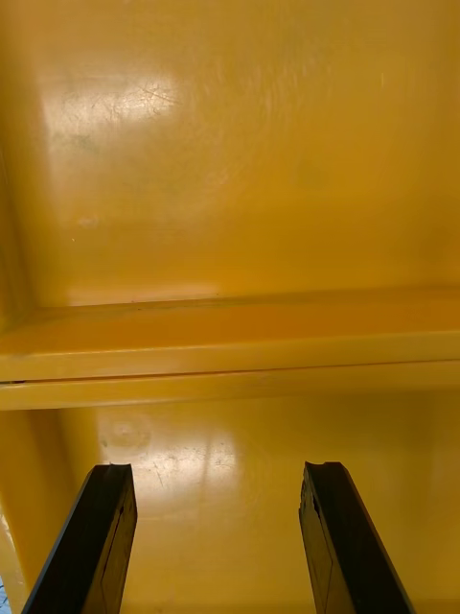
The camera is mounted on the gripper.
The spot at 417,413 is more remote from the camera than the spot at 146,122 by 0.042 m.
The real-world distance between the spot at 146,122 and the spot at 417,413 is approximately 0.259 m.
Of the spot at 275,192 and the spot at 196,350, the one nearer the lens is the spot at 196,350.
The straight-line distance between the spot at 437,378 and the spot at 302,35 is 0.193 m.
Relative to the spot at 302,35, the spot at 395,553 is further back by 0.090 m.
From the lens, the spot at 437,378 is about 0.183 m away.
